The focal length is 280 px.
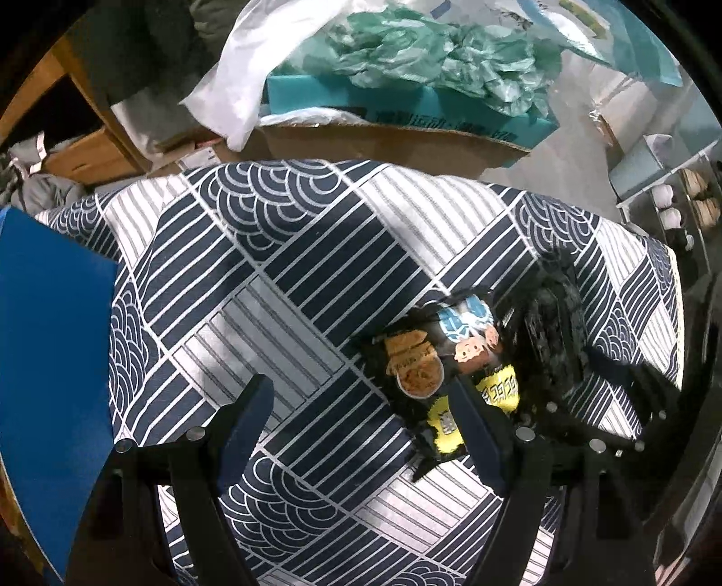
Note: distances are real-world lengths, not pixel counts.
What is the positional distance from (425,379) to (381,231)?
8.8 centimetres

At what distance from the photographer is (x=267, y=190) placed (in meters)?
0.15

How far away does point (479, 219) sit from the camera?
0.537ft

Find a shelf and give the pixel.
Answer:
(685,206)

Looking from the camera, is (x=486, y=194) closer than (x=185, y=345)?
No

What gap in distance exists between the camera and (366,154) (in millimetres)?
300

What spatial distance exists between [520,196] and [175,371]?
252 mm

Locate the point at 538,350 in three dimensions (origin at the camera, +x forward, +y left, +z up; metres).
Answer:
(0.142, -0.109, -0.029)

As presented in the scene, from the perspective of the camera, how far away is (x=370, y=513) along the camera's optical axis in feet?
0.47

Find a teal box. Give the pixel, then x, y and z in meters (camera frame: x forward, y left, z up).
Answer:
(406, 108), at (0.226, -0.048, 0.197)

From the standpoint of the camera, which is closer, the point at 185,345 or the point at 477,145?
the point at 185,345

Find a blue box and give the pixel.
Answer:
[50,383]

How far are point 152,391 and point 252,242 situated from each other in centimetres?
11.0

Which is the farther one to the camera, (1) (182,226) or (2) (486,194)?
(2) (486,194)

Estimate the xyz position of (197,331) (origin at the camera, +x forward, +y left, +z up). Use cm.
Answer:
(13.7, 9.1, -1.6)

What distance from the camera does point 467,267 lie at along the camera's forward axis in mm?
168

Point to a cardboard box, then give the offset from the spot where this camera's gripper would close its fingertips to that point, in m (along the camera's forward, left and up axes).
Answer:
(384, 144), offset (0.152, -0.029, 0.219)

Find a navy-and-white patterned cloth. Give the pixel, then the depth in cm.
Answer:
(280, 280), 15.2 cm

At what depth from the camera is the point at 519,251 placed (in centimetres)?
17.1

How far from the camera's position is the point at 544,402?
123 millimetres

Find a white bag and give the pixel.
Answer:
(253, 72)

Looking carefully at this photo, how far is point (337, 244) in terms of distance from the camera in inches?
6.16

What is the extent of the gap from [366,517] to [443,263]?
0.575ft
